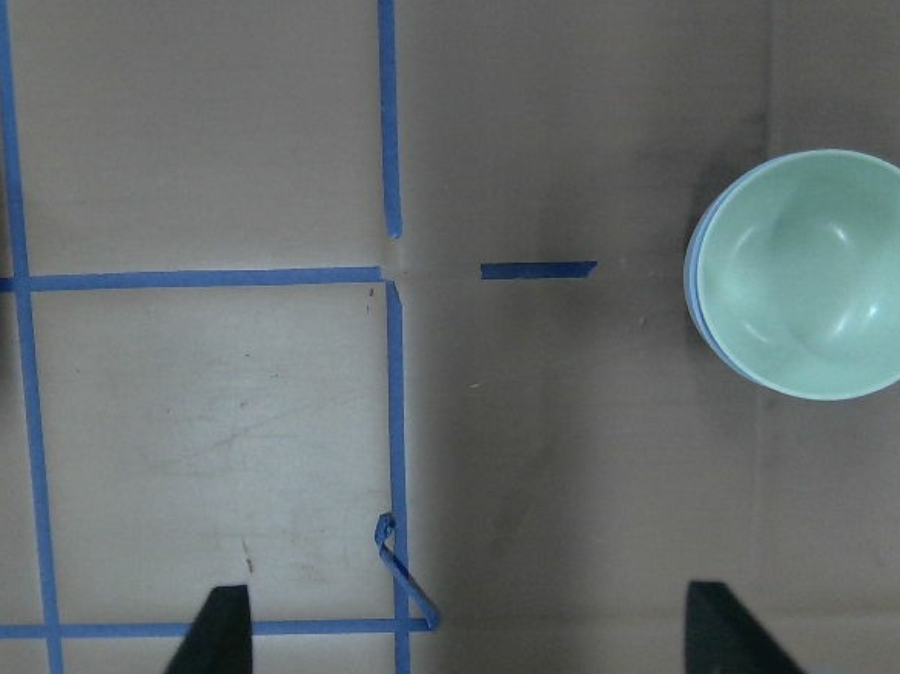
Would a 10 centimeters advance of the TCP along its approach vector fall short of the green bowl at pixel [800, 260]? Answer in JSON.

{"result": true}

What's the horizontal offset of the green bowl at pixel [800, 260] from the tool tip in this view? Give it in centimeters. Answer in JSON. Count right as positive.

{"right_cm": 22.7}

